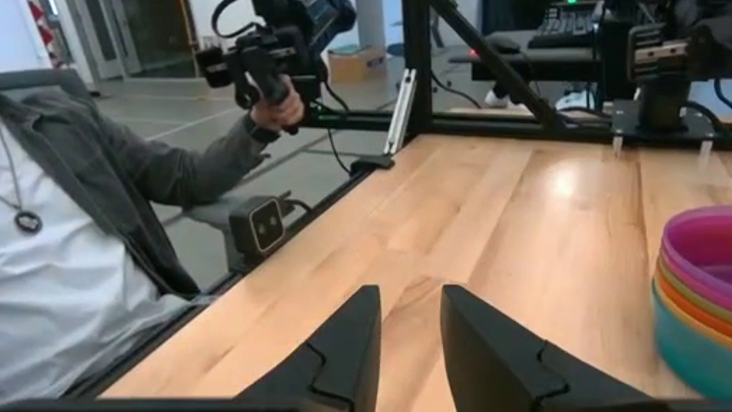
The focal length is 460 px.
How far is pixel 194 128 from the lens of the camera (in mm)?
3709

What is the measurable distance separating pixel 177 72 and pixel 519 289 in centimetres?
546.1

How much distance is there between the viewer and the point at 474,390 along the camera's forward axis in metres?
0.083

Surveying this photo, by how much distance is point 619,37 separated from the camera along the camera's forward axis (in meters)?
0.910

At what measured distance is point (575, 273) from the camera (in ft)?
1.230

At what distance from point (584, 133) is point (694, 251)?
0.408m

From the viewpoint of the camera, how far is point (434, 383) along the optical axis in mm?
281

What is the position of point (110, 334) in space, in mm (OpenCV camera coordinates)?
(-406, 204, 717)

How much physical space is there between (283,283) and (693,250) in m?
0.315

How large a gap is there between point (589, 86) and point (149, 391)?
1.069 m

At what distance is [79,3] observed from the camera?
4.661 meters

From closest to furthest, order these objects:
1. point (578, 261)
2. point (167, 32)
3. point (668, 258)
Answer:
point (668, 258)
point (578, 261)
point (167, 32)

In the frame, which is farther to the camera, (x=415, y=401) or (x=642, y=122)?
(x=642, y=122)

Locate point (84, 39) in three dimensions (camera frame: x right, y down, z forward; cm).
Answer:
(-288.6, -170.5, 475.1)

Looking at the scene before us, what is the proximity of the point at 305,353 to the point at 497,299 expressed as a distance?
0.310 metres

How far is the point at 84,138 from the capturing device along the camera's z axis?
0.793 meters

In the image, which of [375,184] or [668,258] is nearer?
[668,258]

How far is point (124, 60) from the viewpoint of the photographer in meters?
4.949

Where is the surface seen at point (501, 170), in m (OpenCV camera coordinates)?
(0.182, -0.048, 0.606)

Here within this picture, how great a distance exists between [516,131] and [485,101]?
0.197 metres

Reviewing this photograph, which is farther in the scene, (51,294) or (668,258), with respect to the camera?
(51,294)

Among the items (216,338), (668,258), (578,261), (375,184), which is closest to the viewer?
(668,258)

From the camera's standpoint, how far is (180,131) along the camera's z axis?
12.020 feet
